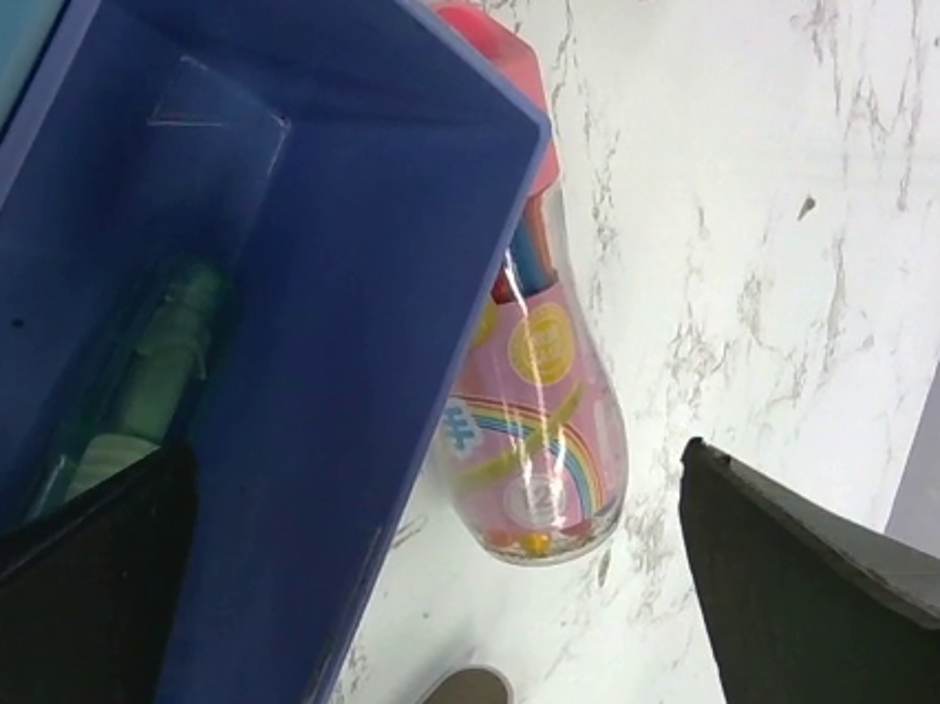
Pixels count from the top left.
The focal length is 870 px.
<question>What lateral offset do the fingertips have to make up to be aligned with the purple-blue bin at <380, 252>? Give it in centimetres. Use signs: + is left.</question>
<answer>0.9</answer>
<question>Along the gripper's forward direction, how far do the fingertips have left to the purple-blue bin at <380, 252>? Give it in centimetres.</question>
<answer>3.0</answer>
